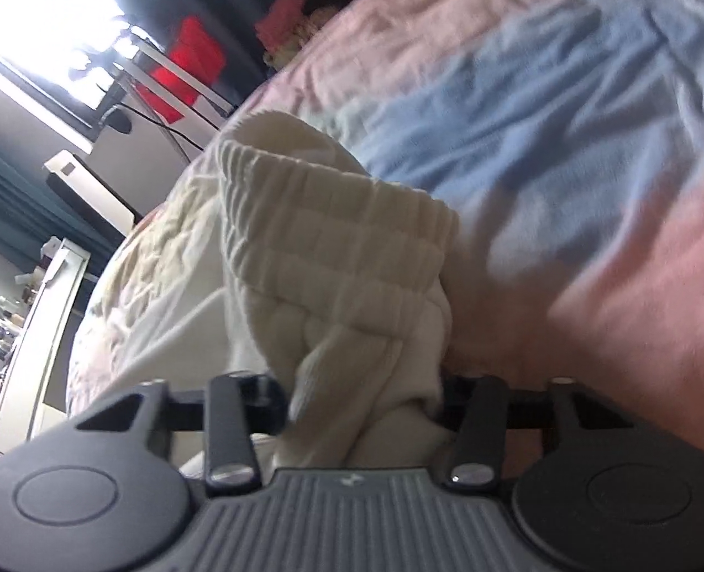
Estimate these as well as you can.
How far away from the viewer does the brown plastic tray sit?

brown plastic tray not visible

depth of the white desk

124.2 cm

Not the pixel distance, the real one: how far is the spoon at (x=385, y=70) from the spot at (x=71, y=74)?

no spoon in this image

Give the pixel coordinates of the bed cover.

(x=596, y=148)

